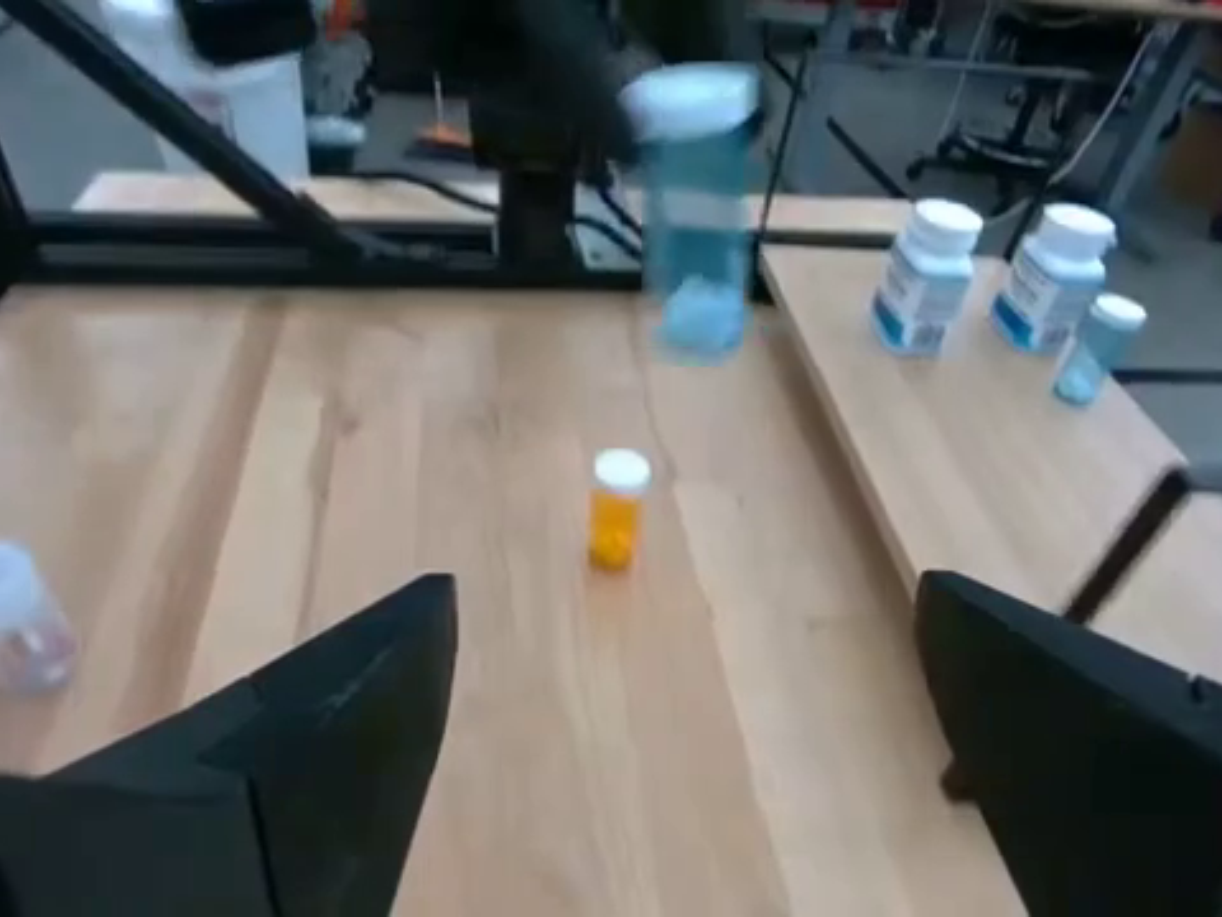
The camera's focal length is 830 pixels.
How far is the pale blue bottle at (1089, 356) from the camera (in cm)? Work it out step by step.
Real size ≈ 6.5 cm
Edges: (1062, 399), (1127, 299)
Size in the image = √((1127 - 1062)² + (399 - 299)²) = 119 px
Depth = focal length · real size / size in the image = 830 · 6.5 / 119 = 45.3 cm
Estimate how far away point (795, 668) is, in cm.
38.2
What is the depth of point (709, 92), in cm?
16.9
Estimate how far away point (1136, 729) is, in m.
0.067
